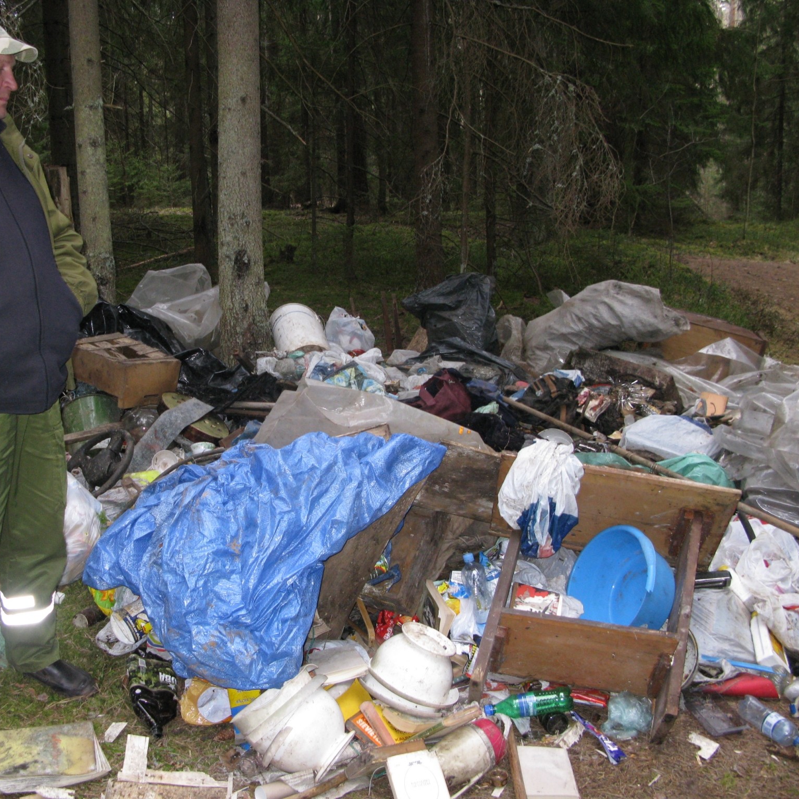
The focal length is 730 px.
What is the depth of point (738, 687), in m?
2.814
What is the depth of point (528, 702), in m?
2.672
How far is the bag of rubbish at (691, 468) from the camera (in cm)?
371.1
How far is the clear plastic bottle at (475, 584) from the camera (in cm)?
321.1
